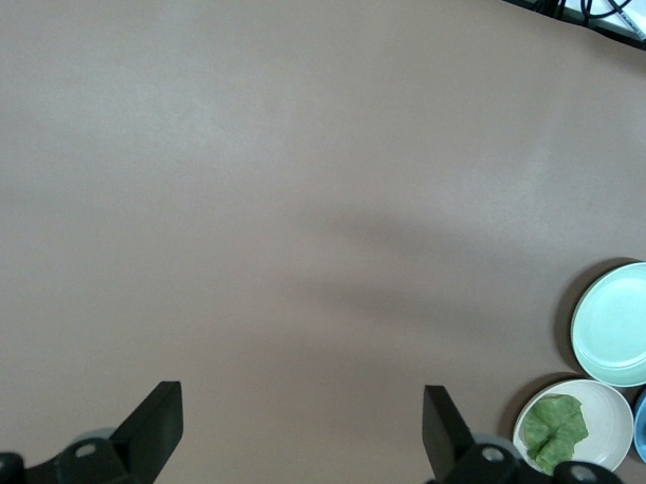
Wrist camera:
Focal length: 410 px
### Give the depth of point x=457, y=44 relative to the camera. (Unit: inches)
21.6 inches.

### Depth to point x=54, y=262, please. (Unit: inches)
22.0 inches.

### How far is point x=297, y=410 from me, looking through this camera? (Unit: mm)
616 millimeters.

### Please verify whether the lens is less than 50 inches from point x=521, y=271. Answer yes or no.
Yes.

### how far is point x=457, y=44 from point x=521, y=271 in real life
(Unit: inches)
13.2 inches.

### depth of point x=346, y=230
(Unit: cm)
57.8 centimeters.

